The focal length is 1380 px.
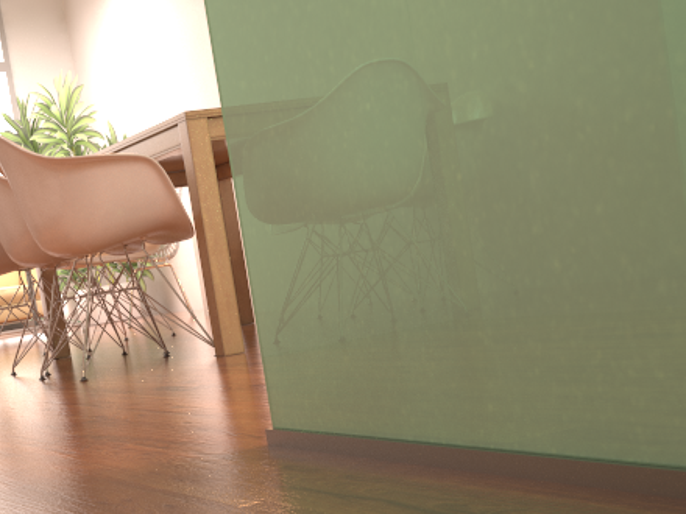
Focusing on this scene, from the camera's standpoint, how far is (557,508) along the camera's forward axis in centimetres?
135

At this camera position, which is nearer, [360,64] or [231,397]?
[360,64]

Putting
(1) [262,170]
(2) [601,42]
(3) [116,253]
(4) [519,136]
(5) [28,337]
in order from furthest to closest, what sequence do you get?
(5) [28,337] > (3) [116,253] > (1) [262,170] > (4) [519,136] > (2) [601,42]

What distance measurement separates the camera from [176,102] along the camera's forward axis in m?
9.03

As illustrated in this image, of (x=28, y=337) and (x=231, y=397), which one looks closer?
(x=231, y=397)

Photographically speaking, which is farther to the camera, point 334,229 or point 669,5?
point 334,229

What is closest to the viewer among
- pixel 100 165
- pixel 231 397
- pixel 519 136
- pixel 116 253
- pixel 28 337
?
pixel 519 136

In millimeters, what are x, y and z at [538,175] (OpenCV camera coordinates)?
(201, -83, 1457)

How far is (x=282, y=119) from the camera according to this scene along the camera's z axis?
6.40 feet

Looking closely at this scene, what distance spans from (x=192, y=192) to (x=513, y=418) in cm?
310

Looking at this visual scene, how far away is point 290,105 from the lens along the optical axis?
1.92 m

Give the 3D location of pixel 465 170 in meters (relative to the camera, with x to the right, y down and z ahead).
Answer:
(0.14, -0.10, 1.57)

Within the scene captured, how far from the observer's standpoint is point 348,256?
1838mm

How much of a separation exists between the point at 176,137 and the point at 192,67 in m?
4.18

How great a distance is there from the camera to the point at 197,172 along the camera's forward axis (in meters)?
4.51

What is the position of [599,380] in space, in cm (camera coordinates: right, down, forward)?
(26, 13, 141)

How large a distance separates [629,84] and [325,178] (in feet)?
2.04

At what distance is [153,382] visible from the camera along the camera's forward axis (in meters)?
3.86

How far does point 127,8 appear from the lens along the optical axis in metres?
11.5

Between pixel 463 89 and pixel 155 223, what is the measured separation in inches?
124

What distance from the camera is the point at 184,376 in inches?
154

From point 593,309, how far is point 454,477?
12.2 inches

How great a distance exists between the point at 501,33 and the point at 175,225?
3233mm
